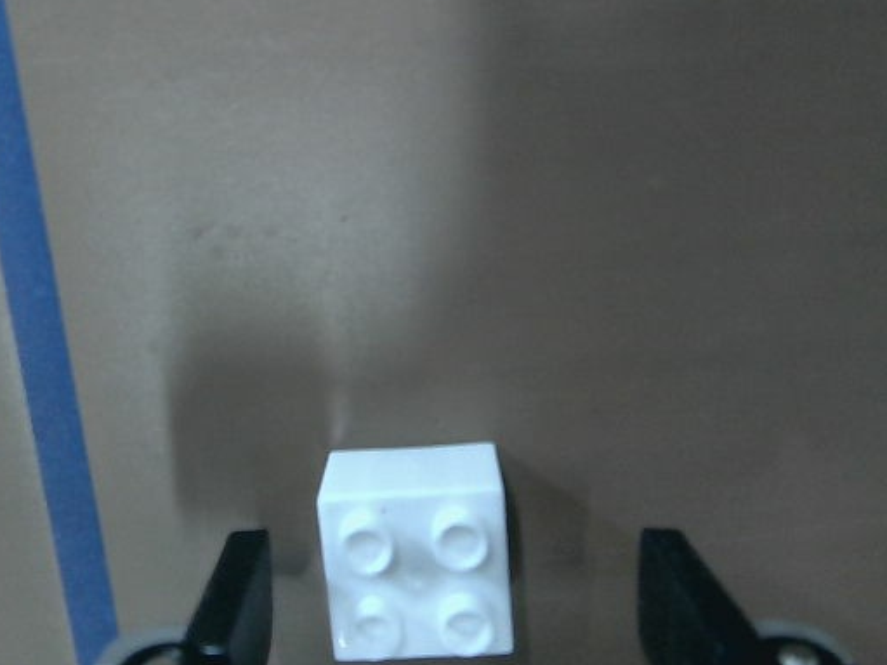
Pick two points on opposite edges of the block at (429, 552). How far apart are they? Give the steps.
Physical span ≈ 3.3 cm
Endpoints: (324, 559), (506, 547)
Span in pixels = √((506 - 324)² + (559 - 547)²) = 182 px
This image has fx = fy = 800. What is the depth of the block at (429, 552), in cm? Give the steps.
Depth = focal length · physical span / span in pixels = 800 · 3.3 / 182 = 14.5 cm
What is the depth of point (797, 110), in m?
0.144
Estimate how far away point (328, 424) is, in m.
0.159
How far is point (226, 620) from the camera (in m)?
0.119
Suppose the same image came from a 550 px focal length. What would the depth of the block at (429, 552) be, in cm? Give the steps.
Depth = focal length · physical span / span in pixels = 550 · 3.3 / 182 = 10.0 cm
